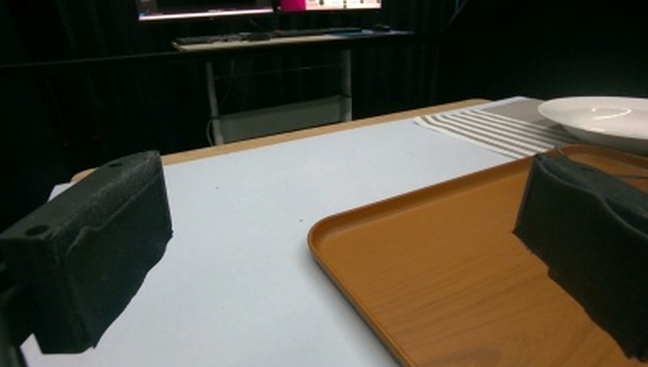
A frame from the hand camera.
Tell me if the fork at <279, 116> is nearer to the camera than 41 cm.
This photo doesn't show any fork.
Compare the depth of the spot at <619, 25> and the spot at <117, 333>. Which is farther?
The spot at <619, 25> is further.
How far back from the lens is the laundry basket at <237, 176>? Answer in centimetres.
The camera can't see the laundry basket from here.
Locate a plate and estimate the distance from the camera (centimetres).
<609, 118>, 52.3 cm
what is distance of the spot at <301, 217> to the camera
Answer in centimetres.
Roughly 32.4 cm.
